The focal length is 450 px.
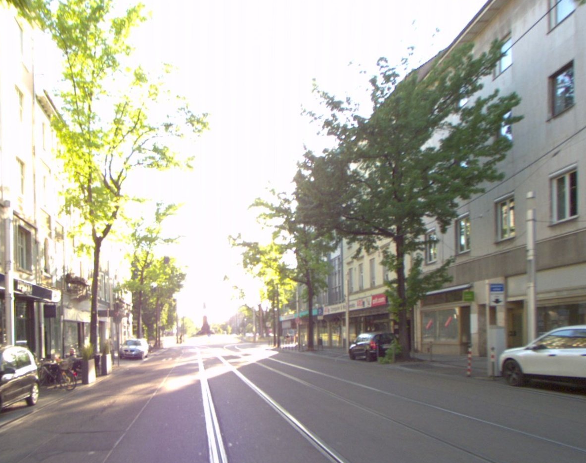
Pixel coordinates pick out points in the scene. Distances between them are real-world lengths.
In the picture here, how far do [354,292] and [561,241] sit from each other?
74.9 ft

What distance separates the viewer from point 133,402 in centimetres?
1041

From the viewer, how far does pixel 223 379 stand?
16.0m

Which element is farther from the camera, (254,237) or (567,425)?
(254,237)

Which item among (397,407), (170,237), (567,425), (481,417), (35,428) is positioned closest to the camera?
(35,428)

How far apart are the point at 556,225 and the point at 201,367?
645 inches

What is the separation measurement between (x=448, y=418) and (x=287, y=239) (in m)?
31.9

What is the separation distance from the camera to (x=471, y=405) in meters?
10.4

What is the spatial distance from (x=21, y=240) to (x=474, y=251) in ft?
76.7

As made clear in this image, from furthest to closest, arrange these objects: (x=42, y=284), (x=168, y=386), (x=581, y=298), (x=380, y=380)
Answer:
(x=42, y=284) > (x=581, y=298) > (x=380, y=380) > (x=168, y=386)

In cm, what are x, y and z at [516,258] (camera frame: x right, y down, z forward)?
(937, 150, 2271)

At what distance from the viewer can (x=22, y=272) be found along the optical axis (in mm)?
20509

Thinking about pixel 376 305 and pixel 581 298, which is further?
pixel 376 305

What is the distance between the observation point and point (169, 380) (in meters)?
15.6

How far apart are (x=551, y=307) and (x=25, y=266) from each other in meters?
25.8

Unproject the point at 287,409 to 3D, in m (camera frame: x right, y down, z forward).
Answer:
(-0.11, 3.81, 9.40)

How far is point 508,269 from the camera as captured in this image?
2313 cm

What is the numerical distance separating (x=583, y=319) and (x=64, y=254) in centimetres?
2902

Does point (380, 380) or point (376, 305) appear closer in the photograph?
point (380, 380)

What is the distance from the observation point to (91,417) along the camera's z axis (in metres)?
8.31

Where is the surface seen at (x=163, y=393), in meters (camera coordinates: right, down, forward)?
(-3.68, 4.54, 11.85)

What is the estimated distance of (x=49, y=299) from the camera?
2163 cm

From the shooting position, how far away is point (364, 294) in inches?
1579
